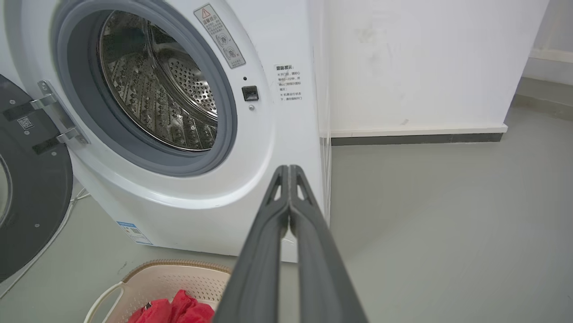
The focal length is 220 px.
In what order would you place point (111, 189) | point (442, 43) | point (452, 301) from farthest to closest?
point (442, 43) → point (111, 189) → point (452, 301)

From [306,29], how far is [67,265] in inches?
40.95

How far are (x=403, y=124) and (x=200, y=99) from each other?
805mm

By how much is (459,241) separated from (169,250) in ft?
2.810

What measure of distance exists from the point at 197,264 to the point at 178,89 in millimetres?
626

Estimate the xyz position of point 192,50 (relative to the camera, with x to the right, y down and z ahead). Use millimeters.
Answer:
(-130, -151, 303)

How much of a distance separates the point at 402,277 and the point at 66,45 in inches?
32.64

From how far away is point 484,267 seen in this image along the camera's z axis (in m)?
0.511

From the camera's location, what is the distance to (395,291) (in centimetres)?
50.9

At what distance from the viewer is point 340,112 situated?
925mm

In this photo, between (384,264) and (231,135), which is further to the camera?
(384,264)

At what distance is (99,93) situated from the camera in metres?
0.449

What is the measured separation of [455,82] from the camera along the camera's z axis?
0.758 meters

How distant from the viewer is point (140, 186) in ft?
1.727

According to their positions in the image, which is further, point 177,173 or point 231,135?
point 177,173

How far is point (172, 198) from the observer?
0.523 metres

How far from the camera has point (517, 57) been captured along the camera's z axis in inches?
26.26

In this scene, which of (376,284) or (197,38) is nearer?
(197,38)

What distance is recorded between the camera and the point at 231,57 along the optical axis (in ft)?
0.990

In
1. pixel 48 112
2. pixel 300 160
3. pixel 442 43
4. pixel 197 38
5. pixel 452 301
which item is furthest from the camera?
pixel 442 43

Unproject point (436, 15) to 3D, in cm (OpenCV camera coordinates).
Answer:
(46.7, -44.5, 65.5)

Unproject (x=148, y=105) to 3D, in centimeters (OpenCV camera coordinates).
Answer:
(-43.6, -17.0, 69.2)

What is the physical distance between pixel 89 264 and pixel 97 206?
12.82 inches
